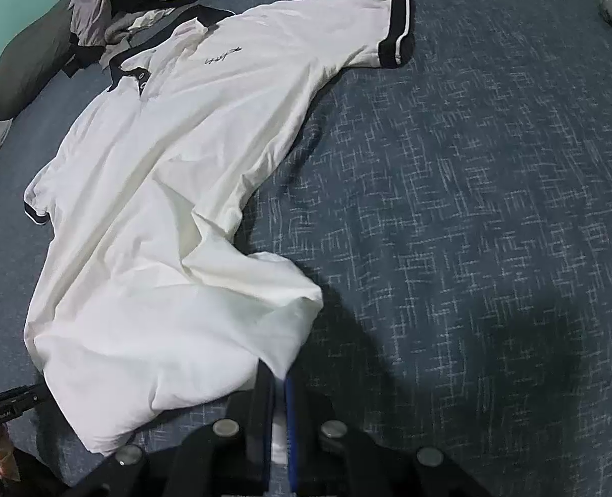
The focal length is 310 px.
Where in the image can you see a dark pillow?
[27, 69]

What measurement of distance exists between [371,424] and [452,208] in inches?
5.89

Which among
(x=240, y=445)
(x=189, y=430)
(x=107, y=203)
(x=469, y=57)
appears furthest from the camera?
(x=107, y=203)

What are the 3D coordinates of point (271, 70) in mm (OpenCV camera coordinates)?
(-32, -188, 287)

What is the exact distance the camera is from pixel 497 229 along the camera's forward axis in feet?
0.585

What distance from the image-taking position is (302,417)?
0.261ft

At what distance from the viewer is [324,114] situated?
0.262 meters

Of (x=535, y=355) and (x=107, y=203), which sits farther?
(x=107, y=203)

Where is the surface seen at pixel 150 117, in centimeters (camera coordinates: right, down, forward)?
(-19.1, -17.4, 33.5)

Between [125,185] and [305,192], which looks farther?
[125,185]

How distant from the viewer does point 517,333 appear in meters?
0.151

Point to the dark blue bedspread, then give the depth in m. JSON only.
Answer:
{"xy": [480, 224], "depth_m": 0.183}

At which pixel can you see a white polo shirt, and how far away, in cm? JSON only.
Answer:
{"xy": [157, 205], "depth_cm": 27.4}

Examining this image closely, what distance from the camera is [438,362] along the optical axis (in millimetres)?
163

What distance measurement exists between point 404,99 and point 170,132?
246mm

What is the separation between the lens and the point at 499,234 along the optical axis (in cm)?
17.6

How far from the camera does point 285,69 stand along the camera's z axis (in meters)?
0.281

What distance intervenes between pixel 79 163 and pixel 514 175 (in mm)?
529

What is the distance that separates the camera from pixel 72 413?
0.740ft

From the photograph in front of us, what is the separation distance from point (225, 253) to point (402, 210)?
0.424 feet
